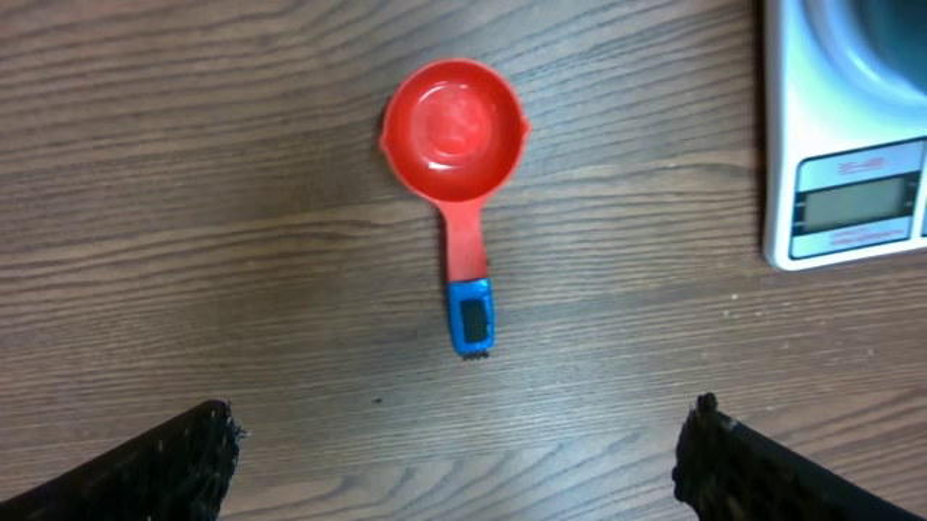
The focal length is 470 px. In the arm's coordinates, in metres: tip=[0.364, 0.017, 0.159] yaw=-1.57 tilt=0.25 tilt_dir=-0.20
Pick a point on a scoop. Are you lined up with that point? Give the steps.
Scoop: pixel (464, 238)
Where the gripper would land: (448, 268)
Offset right in the picture ≈ 0.008 m
Offset up in the picture ≈ 0.016 m
Picture right, in the arm's axes = (cos(yaw), sin(yaw)) = (cos(-1.57), sin(-1.57)) = (0.001, -1.000)
Picture up, in the arm's axes = (-sin(yaw), cos(yaw)) = (1.000, 0.001)
Move = offset right × picture right + offset up × picture up = 0.008 × (0.001, -1.000) + 0.016 × (1.000, 0.001) = (0.016, -0.008) m
Goal = tip + move = (0.364, 0.017) + (0.016, -0.008) = (0.380, 0.009) m
Length of the move = √(0.016² + (-0.008)²) = 0.018 m
Lined up (within 0.02 m)? 0.018 < 0.02, so yes
